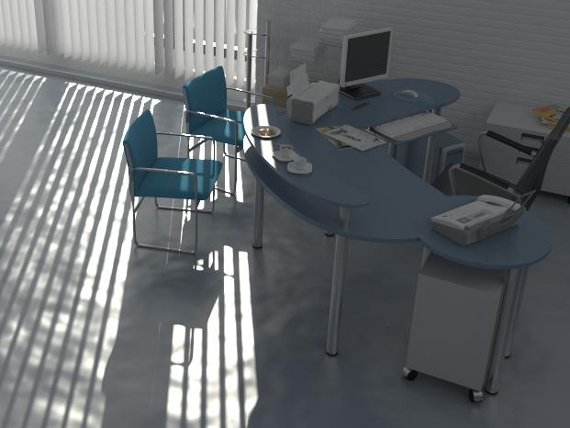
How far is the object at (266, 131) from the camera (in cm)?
432.8
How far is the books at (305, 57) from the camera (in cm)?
619.1
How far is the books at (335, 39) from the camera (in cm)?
601.5
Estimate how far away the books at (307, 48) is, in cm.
617.2
